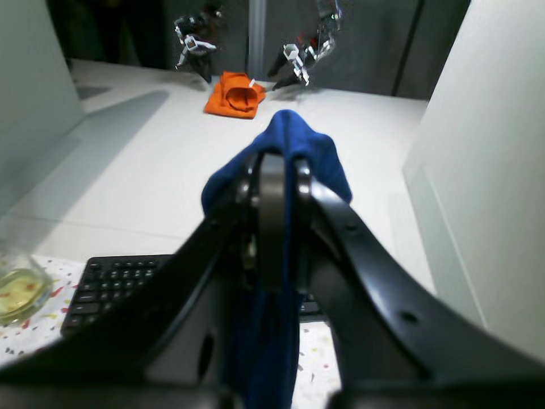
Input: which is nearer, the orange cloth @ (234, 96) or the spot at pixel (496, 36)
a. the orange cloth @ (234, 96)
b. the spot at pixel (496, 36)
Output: b
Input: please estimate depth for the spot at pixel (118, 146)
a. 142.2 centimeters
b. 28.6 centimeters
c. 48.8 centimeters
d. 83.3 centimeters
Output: d
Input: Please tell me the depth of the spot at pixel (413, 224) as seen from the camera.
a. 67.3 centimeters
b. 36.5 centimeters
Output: a
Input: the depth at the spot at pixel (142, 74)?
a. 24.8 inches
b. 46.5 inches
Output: b
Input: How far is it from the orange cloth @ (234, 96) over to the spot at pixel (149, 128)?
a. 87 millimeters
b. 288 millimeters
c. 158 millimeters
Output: b
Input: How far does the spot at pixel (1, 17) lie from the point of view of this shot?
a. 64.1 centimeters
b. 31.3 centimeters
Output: a
